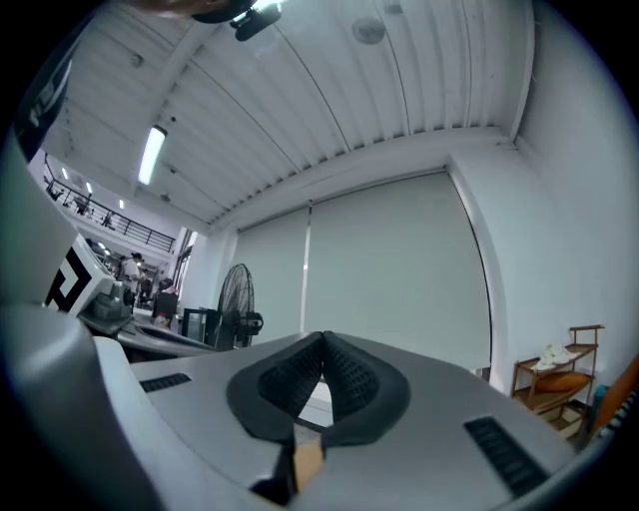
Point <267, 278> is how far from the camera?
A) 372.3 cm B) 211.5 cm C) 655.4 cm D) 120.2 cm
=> B) 211.5 cm
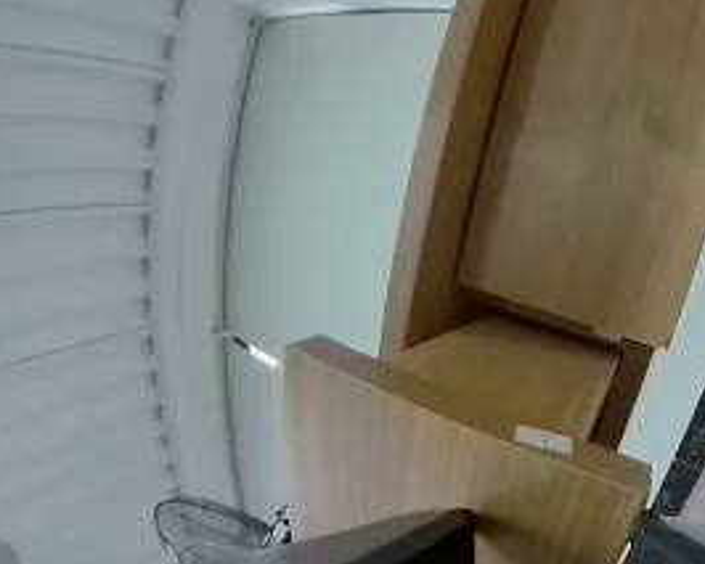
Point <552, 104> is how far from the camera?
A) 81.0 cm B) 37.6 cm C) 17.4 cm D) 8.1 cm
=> C) 17.4 cm
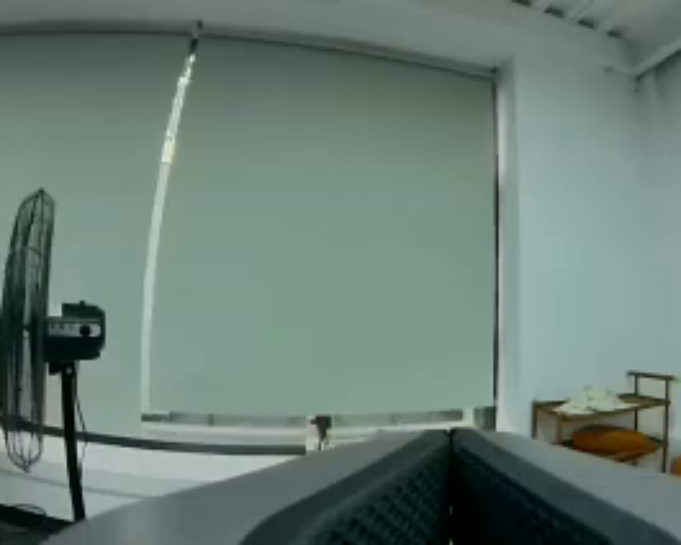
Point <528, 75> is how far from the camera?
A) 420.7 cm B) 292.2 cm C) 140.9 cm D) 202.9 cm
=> D) 202.9 cm
